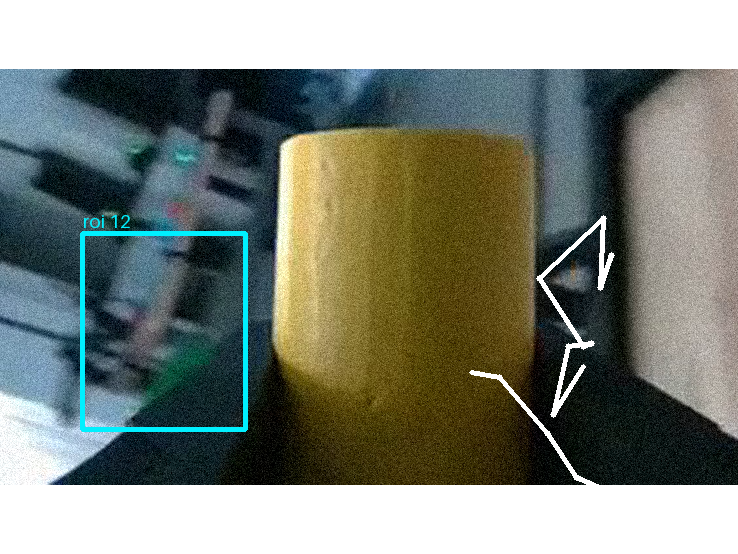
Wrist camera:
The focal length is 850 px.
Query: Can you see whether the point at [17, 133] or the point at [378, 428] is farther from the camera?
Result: the point at [17, 133]
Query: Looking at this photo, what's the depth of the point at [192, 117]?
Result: about 4.41 meters
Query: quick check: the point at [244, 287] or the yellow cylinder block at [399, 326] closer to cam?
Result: the yellow cylinder block at [399, 326]
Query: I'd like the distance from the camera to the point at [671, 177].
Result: about 0.53 meters
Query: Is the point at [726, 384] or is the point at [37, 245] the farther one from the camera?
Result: the point at [37, 245]
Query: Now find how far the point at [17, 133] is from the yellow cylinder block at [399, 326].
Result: about 4.94 meters
